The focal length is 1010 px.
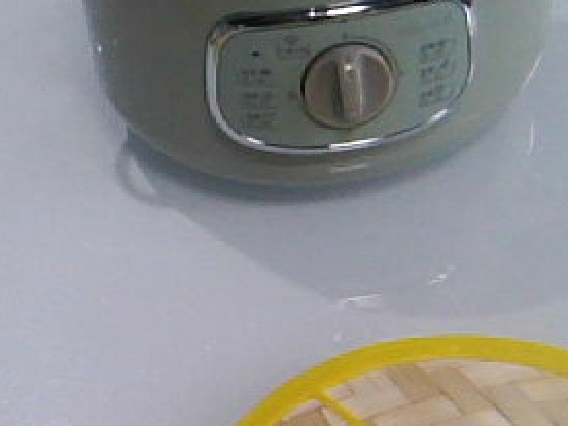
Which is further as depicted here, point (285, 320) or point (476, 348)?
point (285, 320)

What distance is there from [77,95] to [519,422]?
13.63 inches

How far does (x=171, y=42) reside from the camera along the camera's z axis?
1.538 feet

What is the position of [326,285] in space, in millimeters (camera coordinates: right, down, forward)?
(20, 35, 494)

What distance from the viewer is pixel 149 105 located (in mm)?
508

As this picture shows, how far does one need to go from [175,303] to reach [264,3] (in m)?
0.149

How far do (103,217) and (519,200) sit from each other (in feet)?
0.703

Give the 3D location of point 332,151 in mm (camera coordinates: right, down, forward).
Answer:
(22, -29, 483)

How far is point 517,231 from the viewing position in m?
0.512

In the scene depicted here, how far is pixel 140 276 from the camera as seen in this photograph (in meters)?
0.504

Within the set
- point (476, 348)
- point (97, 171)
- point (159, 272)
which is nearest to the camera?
point (476, 348)

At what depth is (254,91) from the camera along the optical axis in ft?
1.521

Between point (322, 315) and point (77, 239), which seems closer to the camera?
point (322, 315)

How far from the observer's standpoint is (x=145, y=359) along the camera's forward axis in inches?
18.33

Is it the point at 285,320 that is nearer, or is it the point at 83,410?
the point at 83,410

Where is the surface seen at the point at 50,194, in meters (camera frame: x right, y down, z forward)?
(-0.129, -0.011, 0.553)

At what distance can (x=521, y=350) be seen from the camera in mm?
434

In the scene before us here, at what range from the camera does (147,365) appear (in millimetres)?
463

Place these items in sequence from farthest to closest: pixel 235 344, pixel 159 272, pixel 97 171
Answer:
pixel 97 171 → pixel 159 272 → pixel 235 344

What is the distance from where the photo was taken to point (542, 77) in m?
0.601

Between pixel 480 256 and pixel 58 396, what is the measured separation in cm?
21.2

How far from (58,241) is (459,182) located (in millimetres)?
211

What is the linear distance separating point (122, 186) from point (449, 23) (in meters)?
0.198
